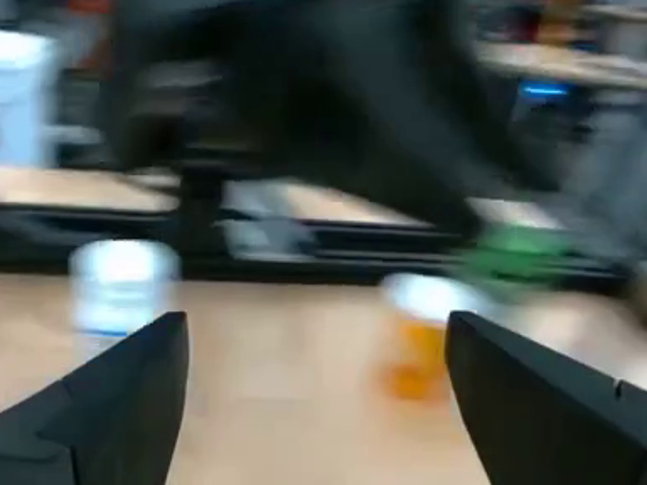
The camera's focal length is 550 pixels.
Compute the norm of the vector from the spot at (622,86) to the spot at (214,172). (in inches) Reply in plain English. Measured point to point, the spot at (622,86) and the spot at (214,172) are 103.8 in apart.
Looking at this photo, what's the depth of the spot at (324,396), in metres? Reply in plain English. Relative to the camera, the spot at (324,396) sits at a depth of 0.331 m.
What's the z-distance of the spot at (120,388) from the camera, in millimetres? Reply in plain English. From the viewpoint of this photo, the spot at (120,388) is 69 mm away.
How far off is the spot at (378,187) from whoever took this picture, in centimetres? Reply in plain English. Along the camera's viewing axis, the spot at (378,187) is 16.1 cm out.
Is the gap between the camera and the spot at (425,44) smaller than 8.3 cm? No.
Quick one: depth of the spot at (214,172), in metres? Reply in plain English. The distance from the camera to the spot at (214,172) is 0.377 m.
